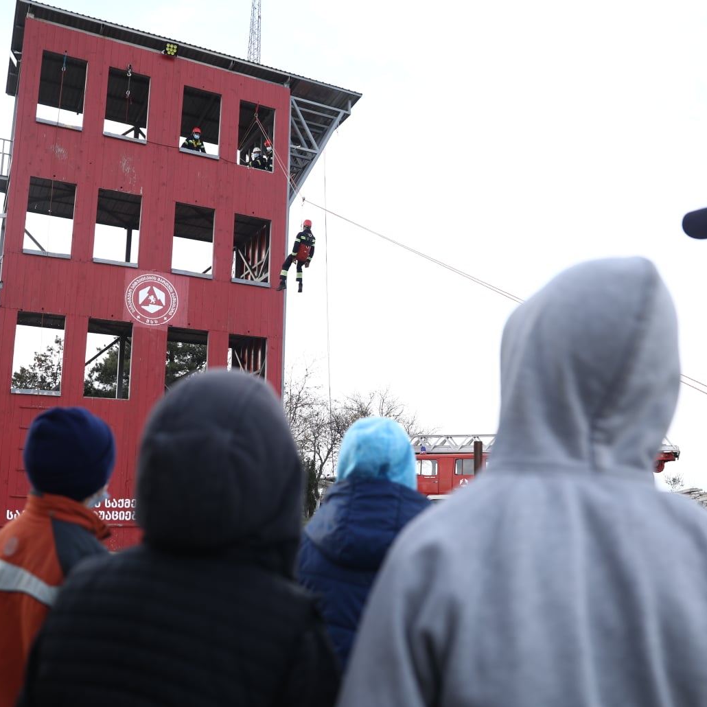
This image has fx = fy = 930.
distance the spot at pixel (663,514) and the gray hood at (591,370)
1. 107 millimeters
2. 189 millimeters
2
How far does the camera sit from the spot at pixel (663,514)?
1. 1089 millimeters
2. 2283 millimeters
1
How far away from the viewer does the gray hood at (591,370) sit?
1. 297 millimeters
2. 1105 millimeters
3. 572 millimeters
2
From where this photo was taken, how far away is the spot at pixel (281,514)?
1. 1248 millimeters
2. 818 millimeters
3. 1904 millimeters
1
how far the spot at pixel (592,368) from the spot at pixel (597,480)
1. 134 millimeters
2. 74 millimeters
1
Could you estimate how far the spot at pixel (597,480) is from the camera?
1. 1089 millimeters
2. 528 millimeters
1
